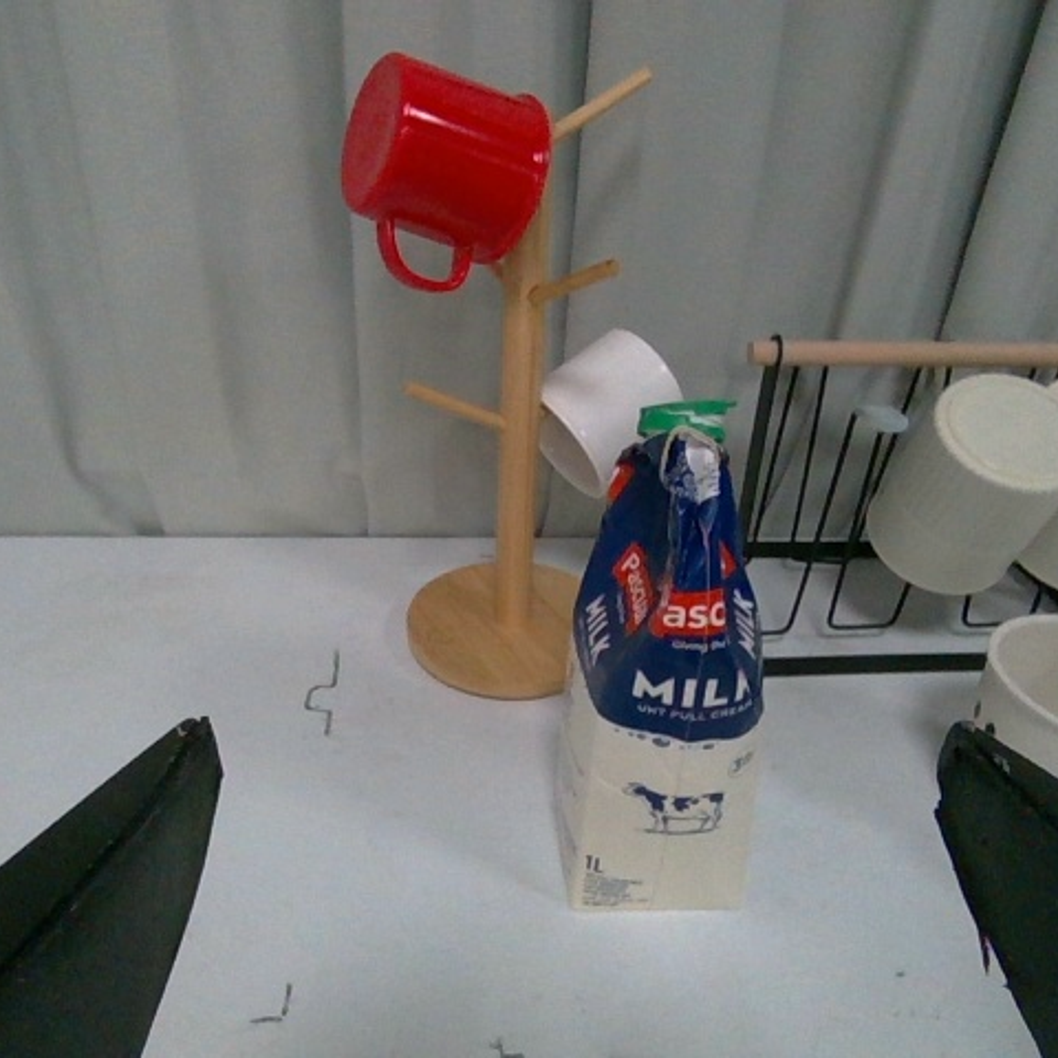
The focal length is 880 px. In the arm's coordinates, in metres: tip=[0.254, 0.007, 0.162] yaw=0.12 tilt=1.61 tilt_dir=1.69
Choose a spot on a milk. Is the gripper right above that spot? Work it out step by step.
Milk: at (664, 686)
Where the gripper would land: below the image
Error right in the image: about 0.056 m
Error up in the image: about 0.159 m
Image right, in the arm's axes = (cos(yaw), sin(yaw)) = (cos(0.12), sin(0.12)) = (0.993, 0.120)
Image up, in the arm's axes = (-sin(yaw), cos(yaw)) = (-0.120, 0.993)
Move = error right * image right + error up * image up = 0.056 * (0.993, 0.120) + 0.159 * (-0.120, 0.993) = (0.037, 0.165) m
Goal = tip + move = (0.254, 0.007) + (0.037, 0.165) = (0.291, 0.172) m
Length of the move = sqrt(0.037^2 + 0.165^2) = 0.169 m
Lined up (within 0.02 m)? 0.169 >= 0.02, so no
